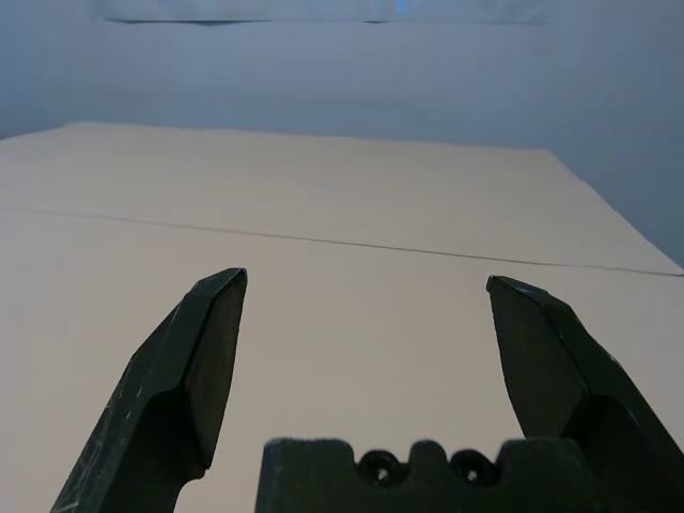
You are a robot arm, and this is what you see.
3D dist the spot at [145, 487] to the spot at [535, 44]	36.4 inches.
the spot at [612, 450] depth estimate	2.9 inches.
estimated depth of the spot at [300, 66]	33.8 inches.
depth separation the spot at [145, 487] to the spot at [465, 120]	31.0 inches.
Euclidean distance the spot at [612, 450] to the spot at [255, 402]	8.2 inches.
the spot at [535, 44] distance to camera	30.7 inches.
